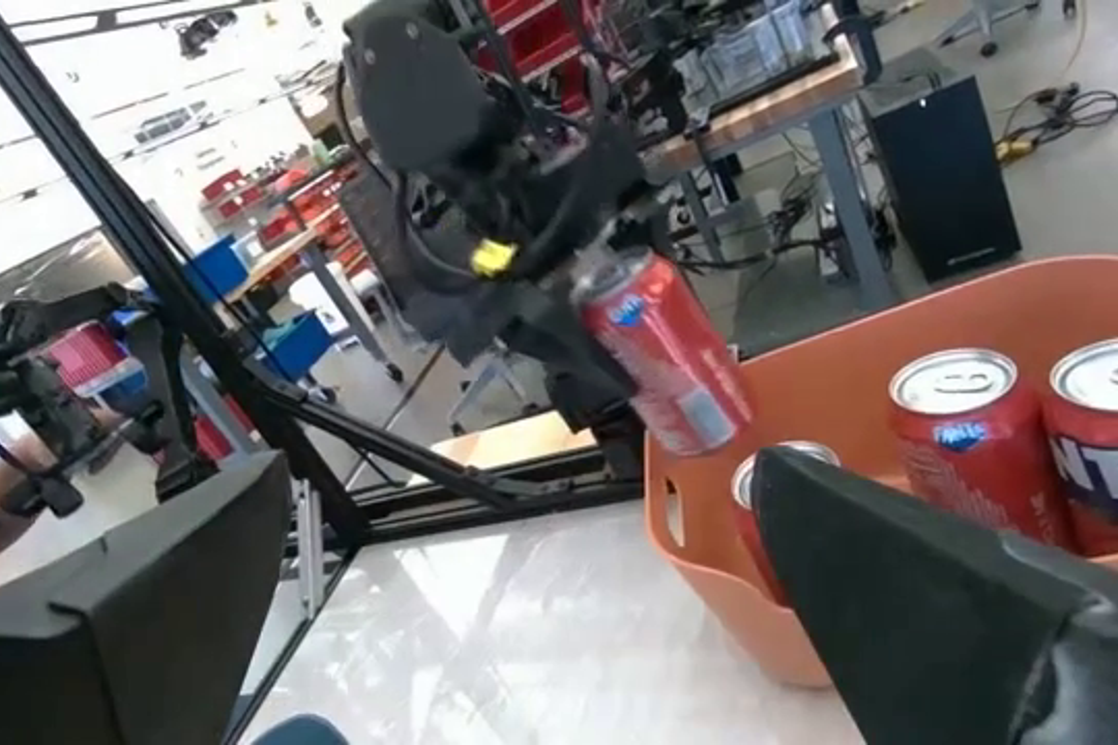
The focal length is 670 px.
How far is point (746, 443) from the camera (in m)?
0.48
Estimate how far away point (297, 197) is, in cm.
445.0
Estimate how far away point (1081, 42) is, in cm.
285.2
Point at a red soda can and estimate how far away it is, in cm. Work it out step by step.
Position in the image: (665, 363)
Edges: (610, 261), (723, 446)
Apparent span = sqrt((723 - 610)**2 + (446 - 261)**2) = 217 px
Actual span ~ 11.8 cm
Distance = focal length * actual span / apparent span = 670 * 11.8 / 217 = 36.4 cm
